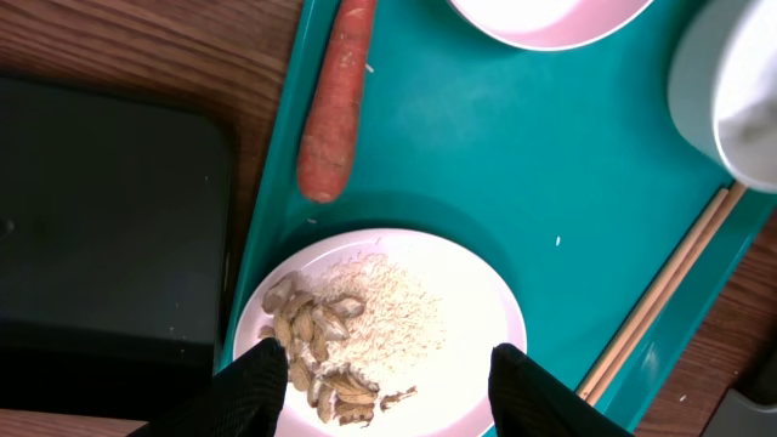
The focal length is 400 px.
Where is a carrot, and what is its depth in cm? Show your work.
Position in the image: (328, 147)
Edge pixels: (314, 96), (360, 103)
Apparent size = sqrt((360 - 314)^2 + (103 - 96)^2) = 47 px
Real size: about 2.3 cm
Depth = focal length * real size / apparent size = 400 * 2.3 / 47 = 19.6 cm
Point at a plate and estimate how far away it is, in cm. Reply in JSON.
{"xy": [449, 410], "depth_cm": 28.4}
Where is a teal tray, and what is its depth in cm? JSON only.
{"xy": [525, 151], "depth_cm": 23.5}
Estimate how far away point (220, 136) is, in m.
0.218
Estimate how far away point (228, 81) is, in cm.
21.3
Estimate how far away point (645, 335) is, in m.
0.284
